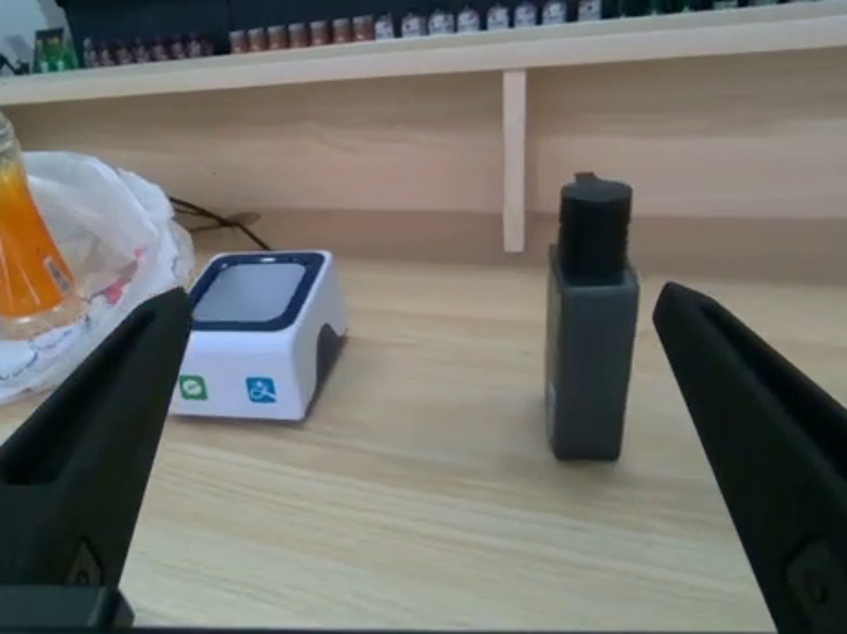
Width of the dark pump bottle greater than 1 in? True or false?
true
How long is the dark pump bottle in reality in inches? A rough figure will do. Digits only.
6
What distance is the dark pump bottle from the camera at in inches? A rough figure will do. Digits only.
11
